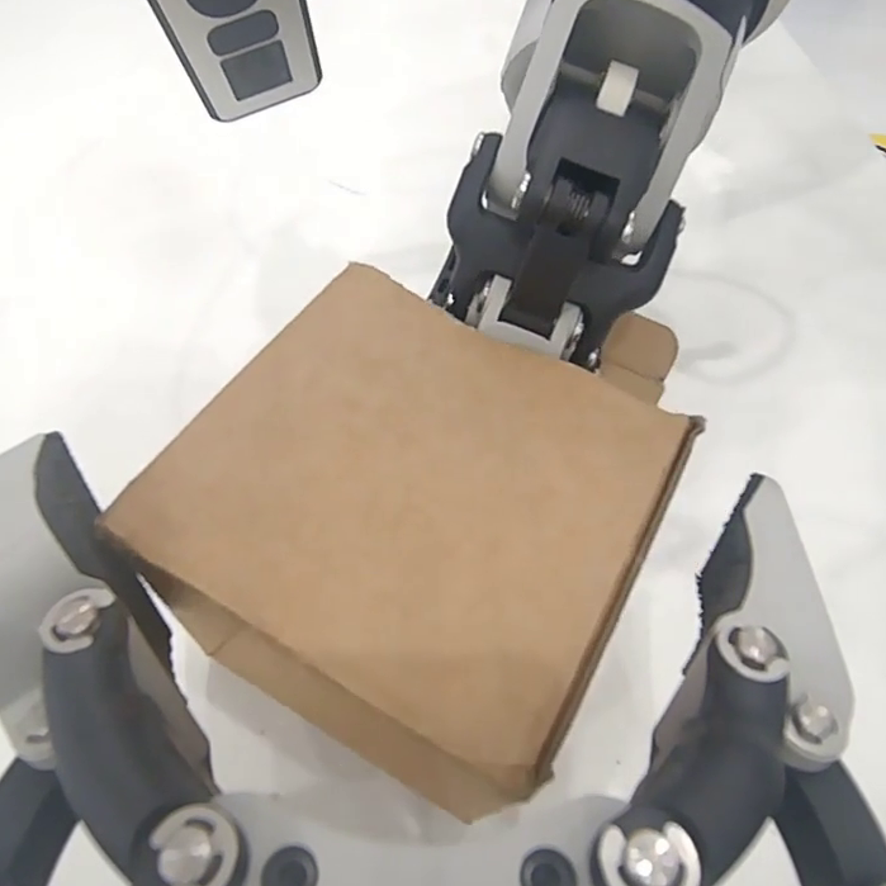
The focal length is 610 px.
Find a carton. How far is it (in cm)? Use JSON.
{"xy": [397, 530], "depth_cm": 10.2}
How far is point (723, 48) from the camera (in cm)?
11.9
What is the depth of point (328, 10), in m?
0.385
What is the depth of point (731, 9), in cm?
12.9
